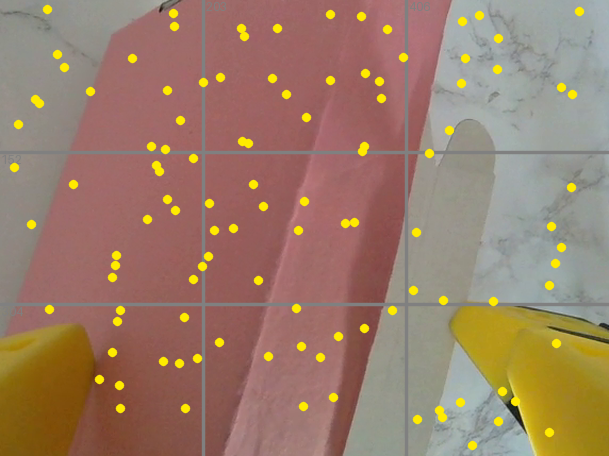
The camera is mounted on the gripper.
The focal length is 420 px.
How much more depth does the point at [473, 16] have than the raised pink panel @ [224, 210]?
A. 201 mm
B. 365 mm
A
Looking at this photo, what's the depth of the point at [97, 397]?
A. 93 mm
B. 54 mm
A
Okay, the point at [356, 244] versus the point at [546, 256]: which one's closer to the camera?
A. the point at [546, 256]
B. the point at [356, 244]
B
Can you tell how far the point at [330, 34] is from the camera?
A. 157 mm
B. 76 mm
B
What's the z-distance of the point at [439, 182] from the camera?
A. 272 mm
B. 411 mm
A
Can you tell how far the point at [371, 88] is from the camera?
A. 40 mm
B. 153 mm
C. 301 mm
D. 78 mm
D
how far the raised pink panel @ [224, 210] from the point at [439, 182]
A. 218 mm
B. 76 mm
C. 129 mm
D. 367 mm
A
